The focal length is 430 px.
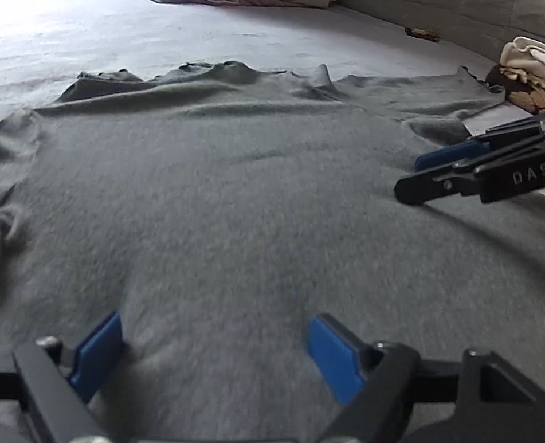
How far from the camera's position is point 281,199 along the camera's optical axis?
24.0 centimetres

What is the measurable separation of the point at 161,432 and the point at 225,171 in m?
0.169

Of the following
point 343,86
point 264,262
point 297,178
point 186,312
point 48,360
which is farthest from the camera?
point 343,86

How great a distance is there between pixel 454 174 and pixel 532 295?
83mm

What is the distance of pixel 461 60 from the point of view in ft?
2.528

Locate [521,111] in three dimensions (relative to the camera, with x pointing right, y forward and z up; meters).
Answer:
(0.382, 0.553, 0.163)

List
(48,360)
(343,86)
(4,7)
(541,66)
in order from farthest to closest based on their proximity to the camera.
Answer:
(4,7)
(541,66)
(343,86)
(48,360)

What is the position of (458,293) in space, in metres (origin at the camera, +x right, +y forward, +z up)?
(0.093, 0.197, -0.035)

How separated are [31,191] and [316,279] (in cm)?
15.5

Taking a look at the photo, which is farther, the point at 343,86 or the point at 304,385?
the point at 343,86

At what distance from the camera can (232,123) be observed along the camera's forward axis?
1.062ft

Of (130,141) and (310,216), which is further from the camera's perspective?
(130,141)

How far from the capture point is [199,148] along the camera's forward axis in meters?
0.280

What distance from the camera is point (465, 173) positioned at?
0.745 feet

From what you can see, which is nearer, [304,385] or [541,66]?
[304,385]

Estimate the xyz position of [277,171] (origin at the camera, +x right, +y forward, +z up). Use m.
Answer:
(0.003, 0.268, 0.032)

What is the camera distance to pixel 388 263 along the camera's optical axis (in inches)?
8.21

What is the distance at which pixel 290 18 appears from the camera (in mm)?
830

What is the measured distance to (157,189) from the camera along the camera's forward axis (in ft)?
0.742

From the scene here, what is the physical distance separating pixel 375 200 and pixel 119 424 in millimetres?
194

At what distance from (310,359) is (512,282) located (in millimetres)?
134

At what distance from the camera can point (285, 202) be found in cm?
23.9

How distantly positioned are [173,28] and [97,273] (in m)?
0.562
